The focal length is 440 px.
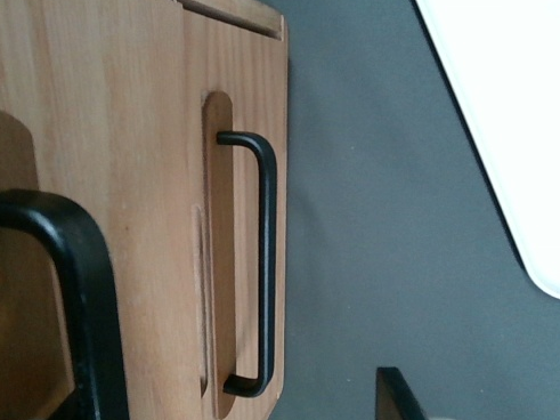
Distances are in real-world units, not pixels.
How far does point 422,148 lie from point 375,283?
4.73 inches

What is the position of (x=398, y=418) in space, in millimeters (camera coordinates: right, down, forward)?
(30, 52, 108)

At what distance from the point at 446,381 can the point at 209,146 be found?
0.294 m

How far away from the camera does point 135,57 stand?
181 mm

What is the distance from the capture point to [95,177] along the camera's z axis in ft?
0.533

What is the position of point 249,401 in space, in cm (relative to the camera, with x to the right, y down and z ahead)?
(-2.5, 15.4, 34.6)

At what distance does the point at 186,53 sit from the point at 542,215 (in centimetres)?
26.8

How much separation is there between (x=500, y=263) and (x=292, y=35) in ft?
0.789

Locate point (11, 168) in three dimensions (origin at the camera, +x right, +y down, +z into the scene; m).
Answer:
(-0.077, -0.012, 0.124)

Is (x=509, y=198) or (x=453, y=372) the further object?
(x=453, y=372)

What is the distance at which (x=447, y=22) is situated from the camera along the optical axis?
1.015 feet

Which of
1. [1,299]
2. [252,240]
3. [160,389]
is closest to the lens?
[1,299]

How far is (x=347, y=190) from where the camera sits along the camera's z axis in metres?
0.368

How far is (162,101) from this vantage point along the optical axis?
0.202 meters

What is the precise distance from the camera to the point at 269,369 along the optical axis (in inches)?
11.14

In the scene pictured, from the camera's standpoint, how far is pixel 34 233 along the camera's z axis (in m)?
0.109

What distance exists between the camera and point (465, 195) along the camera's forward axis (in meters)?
0.337

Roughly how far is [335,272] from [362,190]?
0.078 metres

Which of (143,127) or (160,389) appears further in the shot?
(160,389)

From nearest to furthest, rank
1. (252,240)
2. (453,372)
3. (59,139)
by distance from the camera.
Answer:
(59,139)
(252,240)
(453,372)

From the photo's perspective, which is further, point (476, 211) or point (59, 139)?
point (476, 211)

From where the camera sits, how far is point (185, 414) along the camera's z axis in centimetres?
24.3

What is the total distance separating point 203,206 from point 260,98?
0.342ft
